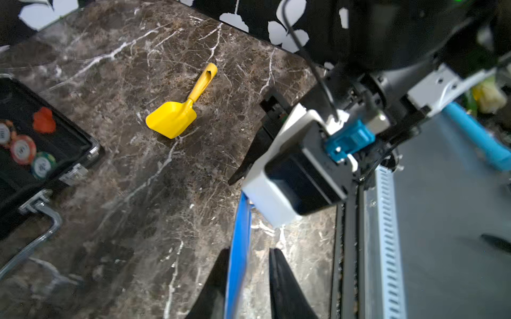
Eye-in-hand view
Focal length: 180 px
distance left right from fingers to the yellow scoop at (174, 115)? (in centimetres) 15.0 cm to the left.
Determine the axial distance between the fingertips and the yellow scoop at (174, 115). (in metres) Around 0.286 m.
